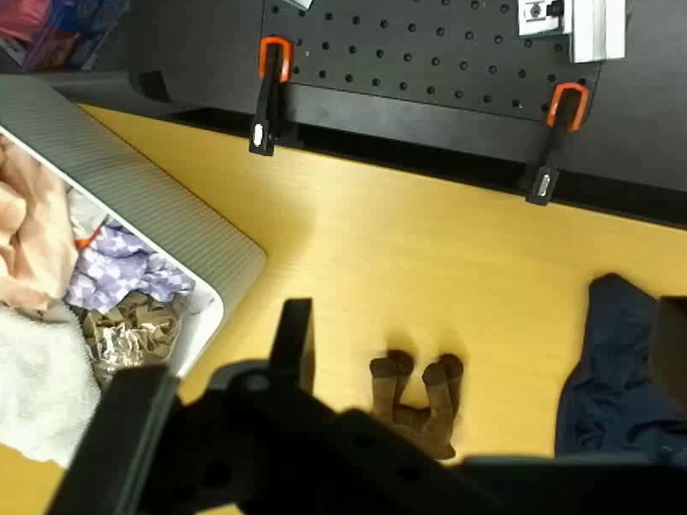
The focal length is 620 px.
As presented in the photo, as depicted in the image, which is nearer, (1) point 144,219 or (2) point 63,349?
(1) point 144,219

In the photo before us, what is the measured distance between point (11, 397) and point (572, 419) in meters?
0.619

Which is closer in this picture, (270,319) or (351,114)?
(351,114)

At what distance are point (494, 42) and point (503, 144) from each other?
93 millimetres

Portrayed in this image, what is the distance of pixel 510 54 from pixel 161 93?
0.366 meters

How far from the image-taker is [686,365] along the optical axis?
0.455 ft

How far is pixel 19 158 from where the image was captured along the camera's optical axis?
24.87 inches

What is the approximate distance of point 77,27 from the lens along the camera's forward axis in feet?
4.750

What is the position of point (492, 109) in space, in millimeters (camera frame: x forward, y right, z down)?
(570, 139, -138)

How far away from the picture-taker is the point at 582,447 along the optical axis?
0.714 m

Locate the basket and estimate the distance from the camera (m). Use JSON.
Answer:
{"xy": [164, 179], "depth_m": 0.723}

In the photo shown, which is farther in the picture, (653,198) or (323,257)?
(653,198)

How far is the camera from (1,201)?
1.956 ft

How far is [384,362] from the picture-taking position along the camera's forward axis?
724 millimetres

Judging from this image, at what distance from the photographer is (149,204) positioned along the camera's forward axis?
653 mm

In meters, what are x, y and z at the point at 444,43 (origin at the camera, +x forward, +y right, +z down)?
(0.566, 0.093, -0.196)

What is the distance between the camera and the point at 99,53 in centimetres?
160.2

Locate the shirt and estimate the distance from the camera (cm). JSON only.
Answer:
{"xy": [610, 392], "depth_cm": 68.8}

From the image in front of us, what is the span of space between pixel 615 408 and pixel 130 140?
641 millimetres
